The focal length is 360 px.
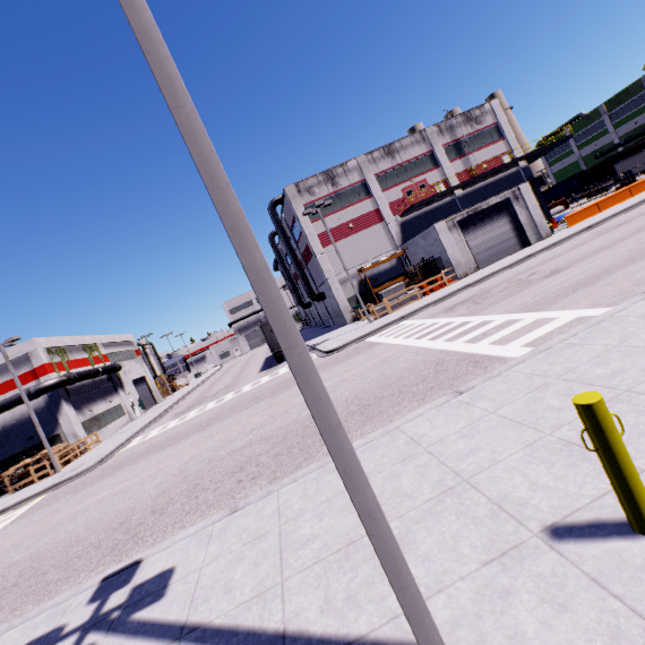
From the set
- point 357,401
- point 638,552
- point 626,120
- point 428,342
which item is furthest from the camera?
point 626,120

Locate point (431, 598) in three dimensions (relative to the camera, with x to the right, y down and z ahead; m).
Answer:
(0.98, 2.50, 3.43)

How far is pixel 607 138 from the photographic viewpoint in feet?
235

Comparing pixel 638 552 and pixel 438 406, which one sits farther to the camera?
pixel 438 406

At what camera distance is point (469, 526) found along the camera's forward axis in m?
4.06

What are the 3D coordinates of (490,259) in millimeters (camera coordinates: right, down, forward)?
(13616, -5171, 30022)

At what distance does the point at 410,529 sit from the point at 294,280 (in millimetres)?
55912

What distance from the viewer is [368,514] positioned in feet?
8.99

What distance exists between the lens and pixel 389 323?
77.5ft

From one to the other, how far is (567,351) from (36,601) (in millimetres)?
11983

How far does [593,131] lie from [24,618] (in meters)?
99.1

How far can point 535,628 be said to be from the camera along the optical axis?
111 inches

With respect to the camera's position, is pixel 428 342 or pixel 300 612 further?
pixel 428 342

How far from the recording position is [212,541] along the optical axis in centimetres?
616

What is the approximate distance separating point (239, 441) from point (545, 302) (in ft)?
37.6

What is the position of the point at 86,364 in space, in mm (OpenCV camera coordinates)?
(-25175, 4474, 37578)

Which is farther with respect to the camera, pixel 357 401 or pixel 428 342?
pixel 428 342

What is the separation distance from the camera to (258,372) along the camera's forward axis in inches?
1274

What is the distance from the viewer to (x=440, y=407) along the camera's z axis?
734cm

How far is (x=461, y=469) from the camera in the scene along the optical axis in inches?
201

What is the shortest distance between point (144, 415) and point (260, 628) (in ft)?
136

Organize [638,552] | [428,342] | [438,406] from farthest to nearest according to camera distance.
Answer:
[428,342] > [438,406] > [638,552]

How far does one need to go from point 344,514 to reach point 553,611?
283 cm
